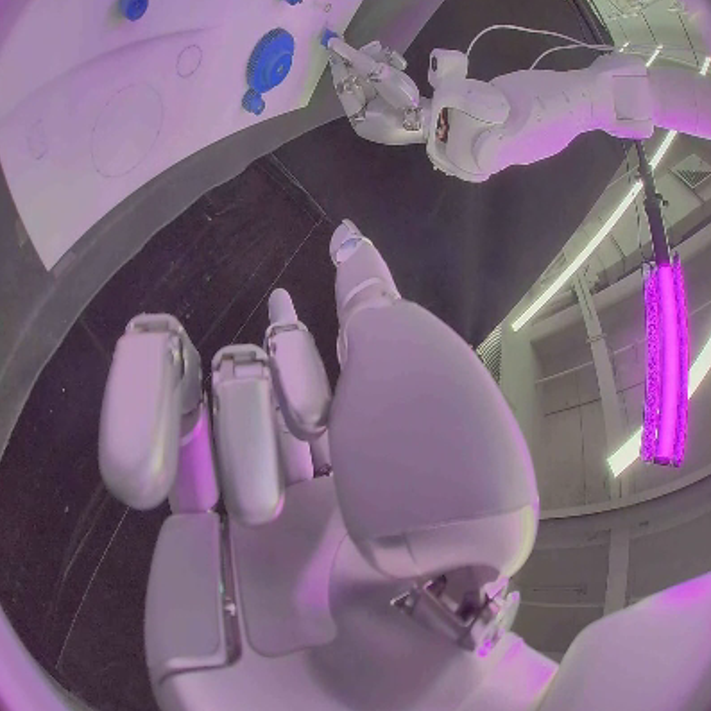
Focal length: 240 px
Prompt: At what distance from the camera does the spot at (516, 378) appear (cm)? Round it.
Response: 205 cm.

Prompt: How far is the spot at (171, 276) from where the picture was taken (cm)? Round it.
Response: 59 cm.

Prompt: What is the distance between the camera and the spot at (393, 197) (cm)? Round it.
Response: 86 cm.

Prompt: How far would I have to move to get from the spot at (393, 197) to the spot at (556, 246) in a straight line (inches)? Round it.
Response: 29 in.

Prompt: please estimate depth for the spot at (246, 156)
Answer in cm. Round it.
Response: 28 cm.

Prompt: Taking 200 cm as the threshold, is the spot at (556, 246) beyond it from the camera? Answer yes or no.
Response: No.

